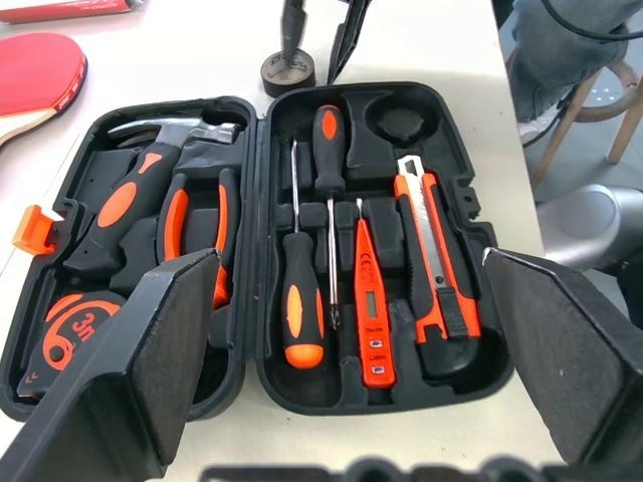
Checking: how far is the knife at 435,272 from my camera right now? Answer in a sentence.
The knife at 435,272 has a depth from the camera of 9.2 inches.

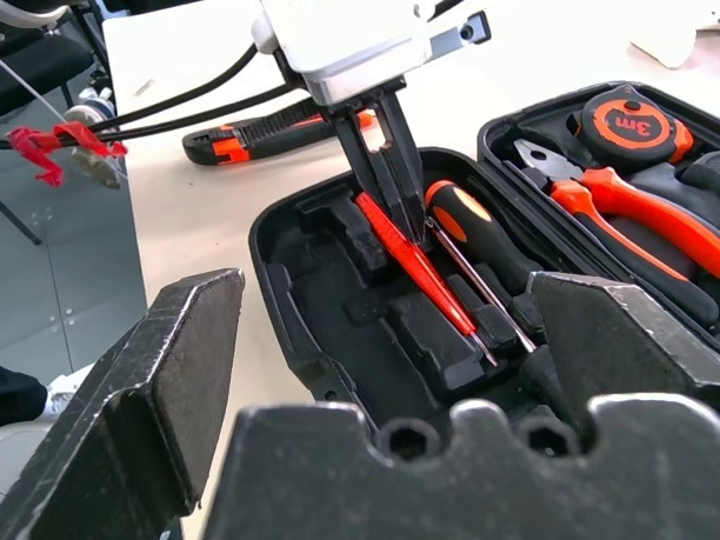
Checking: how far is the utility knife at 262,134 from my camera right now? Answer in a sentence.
The utility knife at 262,134 has a depth from the camera of 12.0 inches.

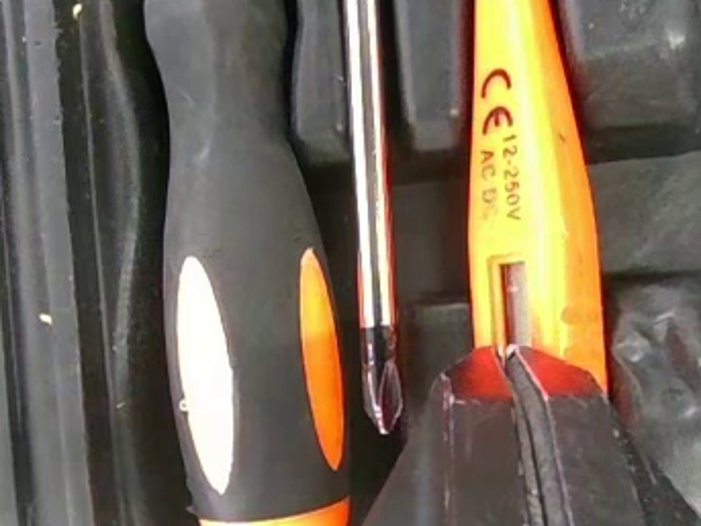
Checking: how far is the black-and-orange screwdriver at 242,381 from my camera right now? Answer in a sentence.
The black-and-orange screwdriver at 242,381 has a depth from the camera of 4.3 inches.

